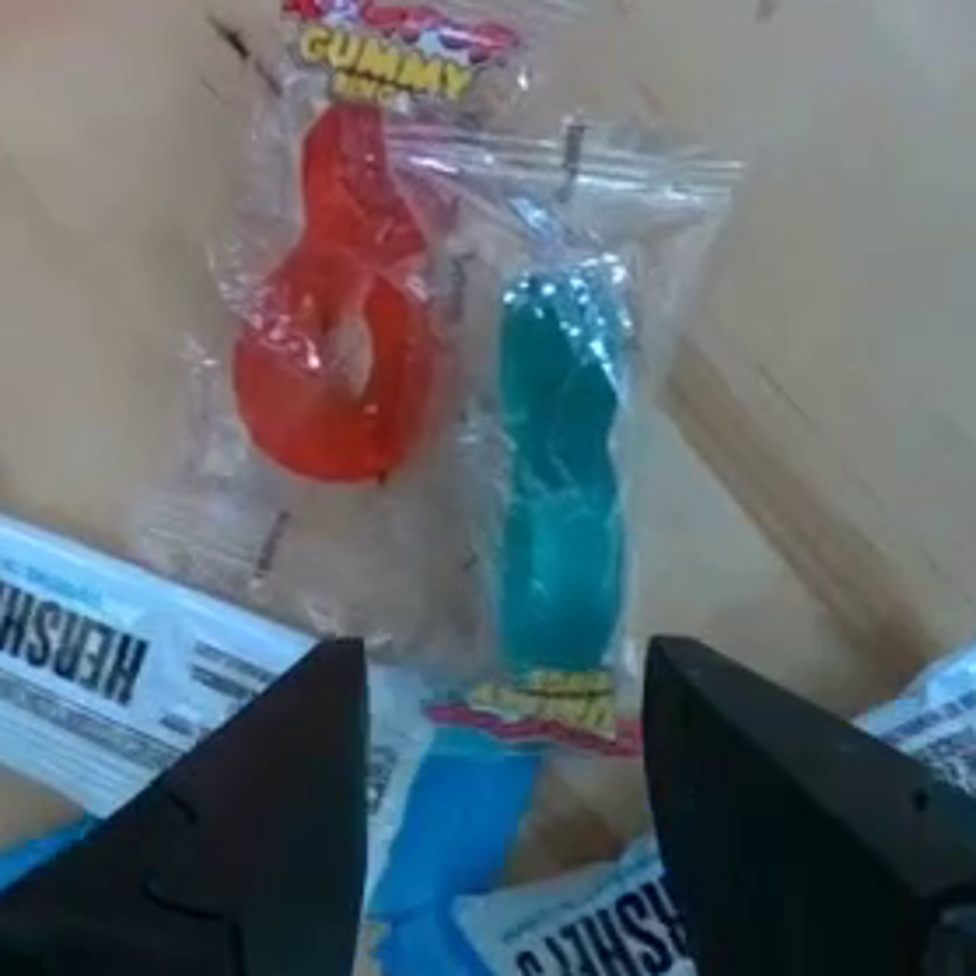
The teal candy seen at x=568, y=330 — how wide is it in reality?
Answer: ~11 mm
